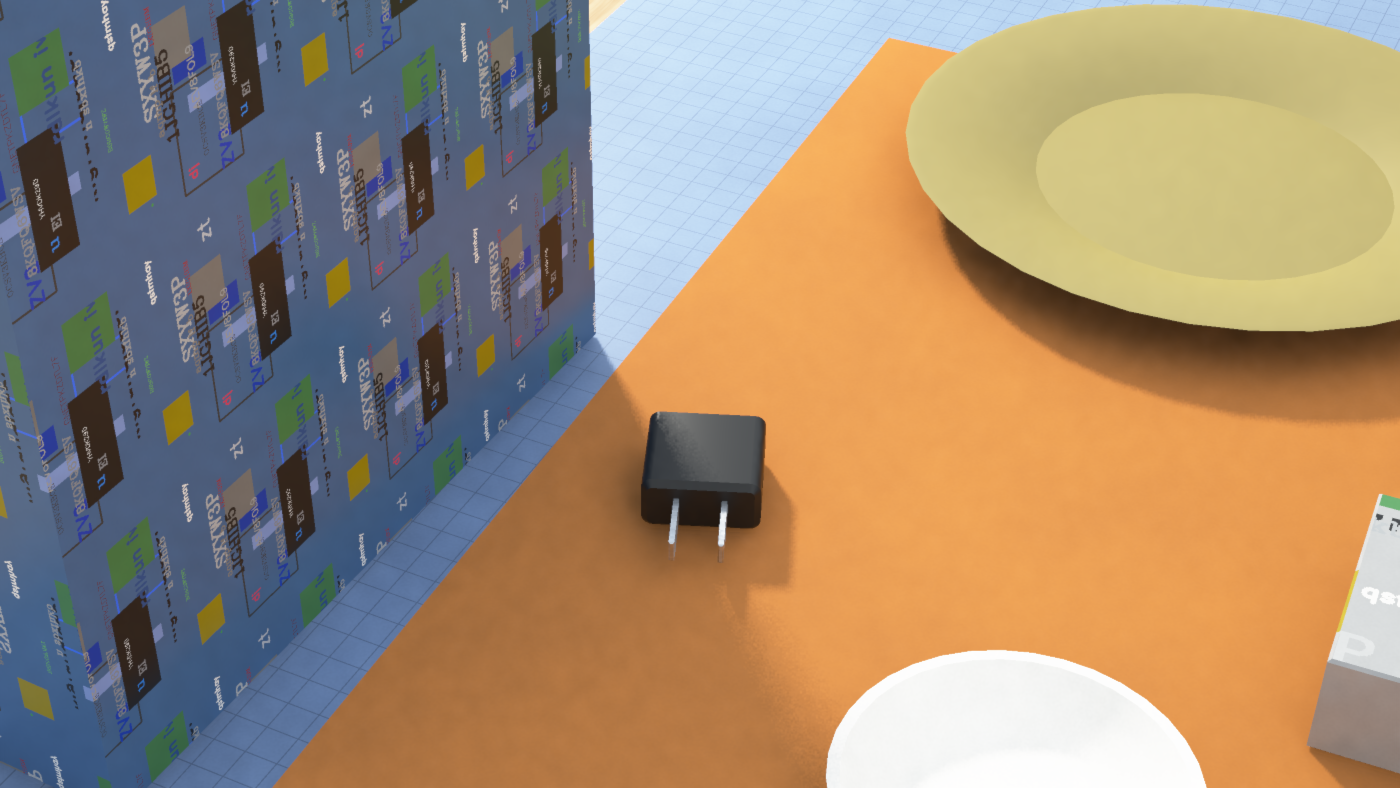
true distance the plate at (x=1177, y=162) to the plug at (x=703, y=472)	0.237 m
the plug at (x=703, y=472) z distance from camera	0.590 m
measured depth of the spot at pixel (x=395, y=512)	0.587 m
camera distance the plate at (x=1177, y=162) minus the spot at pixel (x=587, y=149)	0.115 m
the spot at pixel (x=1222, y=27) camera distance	0.794 m
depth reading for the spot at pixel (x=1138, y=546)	0.591 m
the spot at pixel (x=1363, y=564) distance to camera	0.543 m
